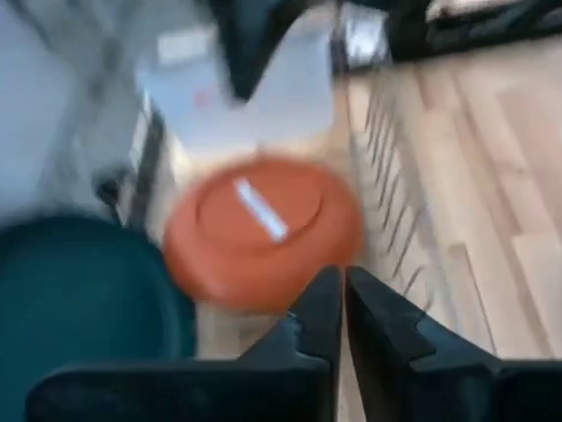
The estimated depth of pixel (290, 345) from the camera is 2.4 in.
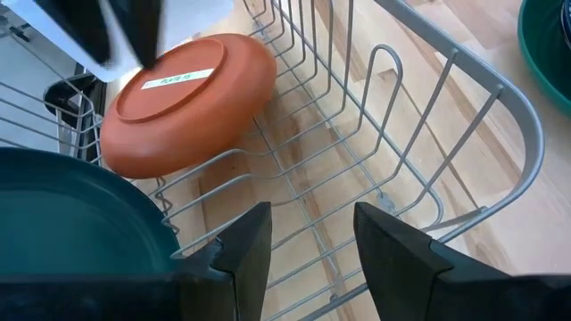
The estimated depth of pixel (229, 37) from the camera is 9.9 in.
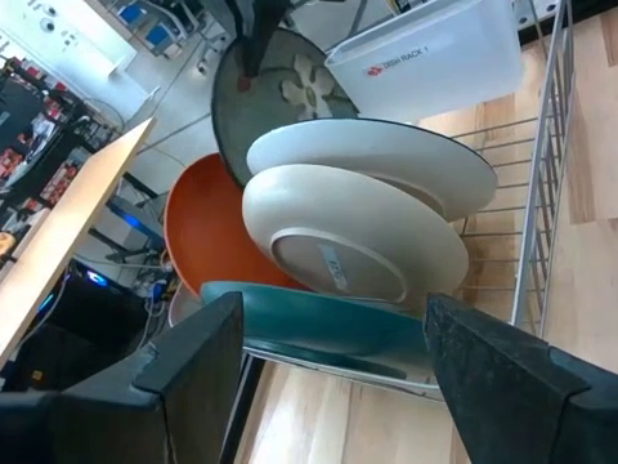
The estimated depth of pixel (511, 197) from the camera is 16.0 in.
